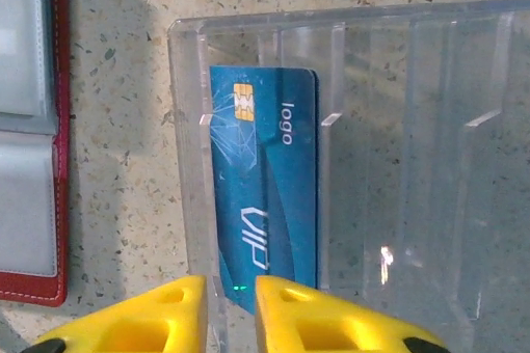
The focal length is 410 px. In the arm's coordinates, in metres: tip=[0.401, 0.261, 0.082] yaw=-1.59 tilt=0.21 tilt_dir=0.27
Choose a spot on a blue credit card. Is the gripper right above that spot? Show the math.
Blue credit card: at (265, 183)
Going straight down, the gripper lands at: (237, 219)
Offset right in the picture ≈ 0.009 m
Offset up in the picture ≈ 0.014 m
Picture right, in the arm's axes = (cos(yaw), sin(yaw)) = (cos(-1.59), sin(-1.59)) = (-0.019, -1.000)
Picture up, in the arm's axes = (-sin(yaw), cos(yaw)) = (1.000, -0.019)
Move = offset right * picture right + offset up * picture up = 0.009 * (-0.019, -1.000) + 0.014 * (1.000, -0.019) = (0.014, -0.009) m
Goal = tip + move = (0.401, 0.261) + (0.014, -0.009) = (0.415, 0.252) m
Length of the move = sqrt(0.014^2 + (-0.009)^2) = 0.017 m
Lined up (within 0.02 m)? 0.017 < 0.02, so yes
